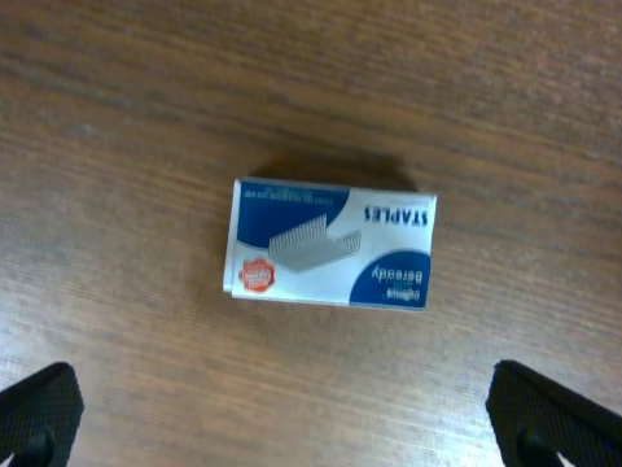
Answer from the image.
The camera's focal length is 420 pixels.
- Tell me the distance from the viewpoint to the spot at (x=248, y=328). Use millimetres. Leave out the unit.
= 126
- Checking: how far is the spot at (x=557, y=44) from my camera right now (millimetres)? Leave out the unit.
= 122
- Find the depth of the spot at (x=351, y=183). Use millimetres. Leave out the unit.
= 122
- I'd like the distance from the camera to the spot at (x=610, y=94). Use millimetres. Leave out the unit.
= 125
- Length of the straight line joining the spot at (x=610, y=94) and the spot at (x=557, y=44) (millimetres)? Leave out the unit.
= 22
